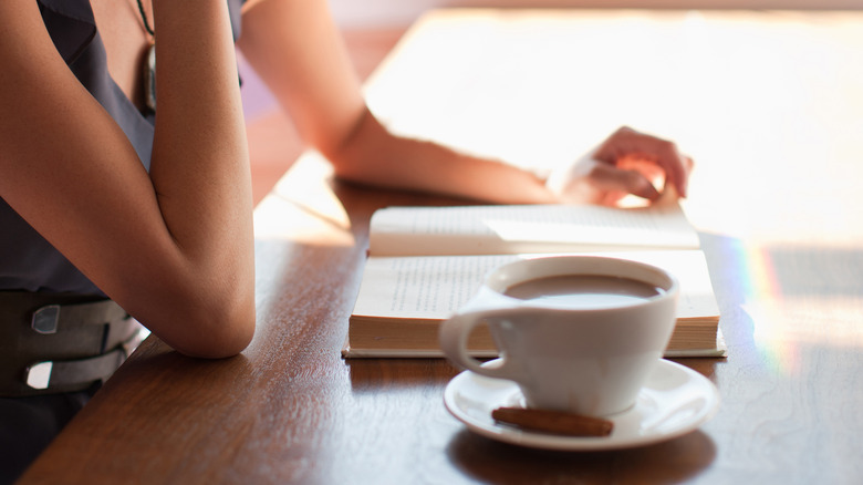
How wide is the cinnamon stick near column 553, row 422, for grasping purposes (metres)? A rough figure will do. 0.01 metres.
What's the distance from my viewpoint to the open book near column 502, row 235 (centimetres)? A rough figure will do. 101 centimetres.
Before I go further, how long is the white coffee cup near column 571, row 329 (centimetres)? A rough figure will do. 12 centimetres.
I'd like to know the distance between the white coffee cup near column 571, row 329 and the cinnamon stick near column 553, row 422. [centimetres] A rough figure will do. 5 centimetres.
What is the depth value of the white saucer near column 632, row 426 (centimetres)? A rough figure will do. 70 centimetres.
